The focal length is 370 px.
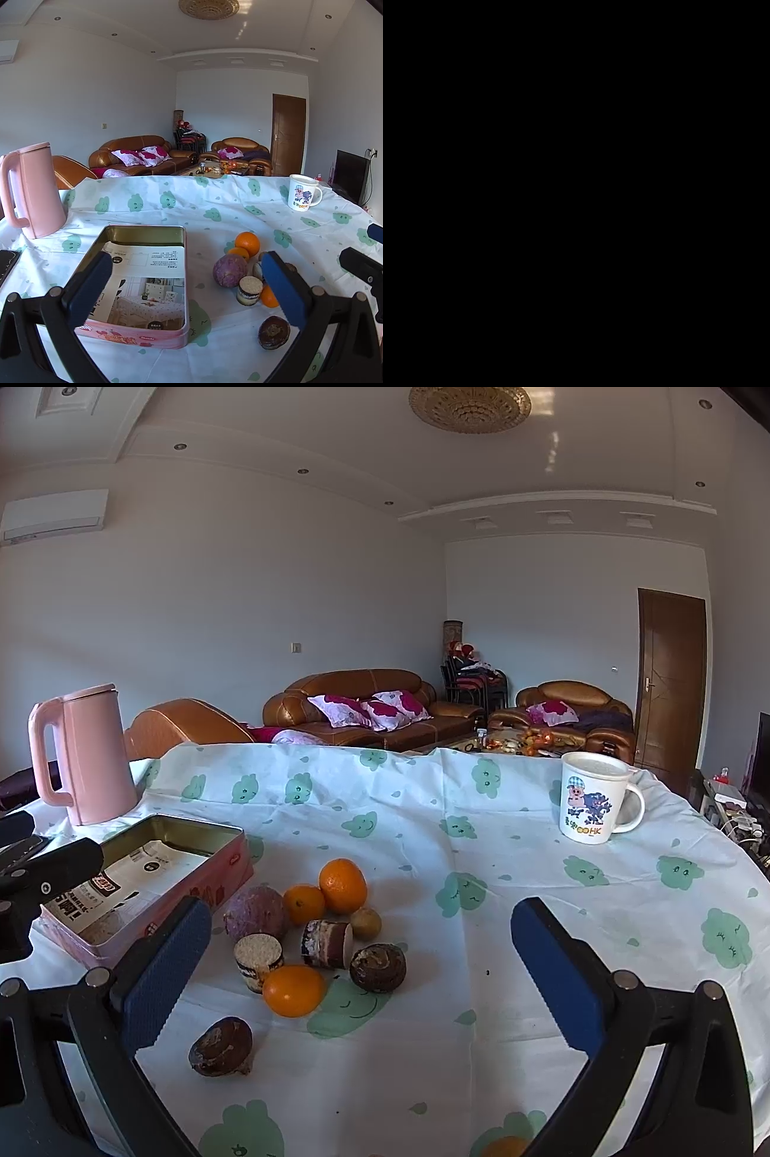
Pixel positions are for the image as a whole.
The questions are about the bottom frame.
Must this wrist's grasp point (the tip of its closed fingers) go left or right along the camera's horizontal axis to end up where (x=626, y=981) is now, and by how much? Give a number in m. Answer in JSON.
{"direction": "right", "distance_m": 0.065}

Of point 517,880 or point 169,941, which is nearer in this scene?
point 169,941

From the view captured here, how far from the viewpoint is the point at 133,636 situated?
1947 mm

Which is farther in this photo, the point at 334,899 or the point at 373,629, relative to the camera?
the point at 373,629

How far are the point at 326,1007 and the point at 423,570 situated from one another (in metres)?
4.893

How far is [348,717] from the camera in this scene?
2.697 meters

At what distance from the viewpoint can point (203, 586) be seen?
2262 millimetres

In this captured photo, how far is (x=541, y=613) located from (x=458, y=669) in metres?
1.329

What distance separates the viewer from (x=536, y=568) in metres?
3.790

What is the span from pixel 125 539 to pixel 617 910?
304.2 cm

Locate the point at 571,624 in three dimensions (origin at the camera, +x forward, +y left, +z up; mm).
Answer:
(3717, -2263, 1783)

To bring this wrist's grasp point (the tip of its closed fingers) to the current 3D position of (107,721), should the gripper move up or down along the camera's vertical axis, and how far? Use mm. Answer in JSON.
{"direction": "up", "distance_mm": 133}

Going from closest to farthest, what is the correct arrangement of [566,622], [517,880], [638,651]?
1. [517,880]
2. [638,651]
3. [566,622]

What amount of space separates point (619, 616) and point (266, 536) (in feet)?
12.528

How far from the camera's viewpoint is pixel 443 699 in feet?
14.978

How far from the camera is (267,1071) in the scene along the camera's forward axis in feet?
0.474

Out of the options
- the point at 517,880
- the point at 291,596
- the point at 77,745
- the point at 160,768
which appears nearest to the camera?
the point at 517,880

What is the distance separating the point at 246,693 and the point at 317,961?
285.7 cm

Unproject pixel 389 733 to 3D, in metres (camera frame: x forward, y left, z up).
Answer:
(2.781, -0.040, 0.292)

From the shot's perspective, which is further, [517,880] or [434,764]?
[434,764]

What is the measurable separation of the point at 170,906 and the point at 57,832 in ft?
1.287

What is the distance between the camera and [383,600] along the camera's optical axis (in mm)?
3756

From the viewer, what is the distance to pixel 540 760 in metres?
0.540

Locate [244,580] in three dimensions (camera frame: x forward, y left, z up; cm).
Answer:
(251.2, 111.1, 158.6)

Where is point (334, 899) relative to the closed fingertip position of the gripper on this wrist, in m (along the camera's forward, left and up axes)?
(0.149, 0.032, -0.056)

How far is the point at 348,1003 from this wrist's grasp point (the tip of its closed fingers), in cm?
12.8

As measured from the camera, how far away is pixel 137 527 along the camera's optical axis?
1.704m
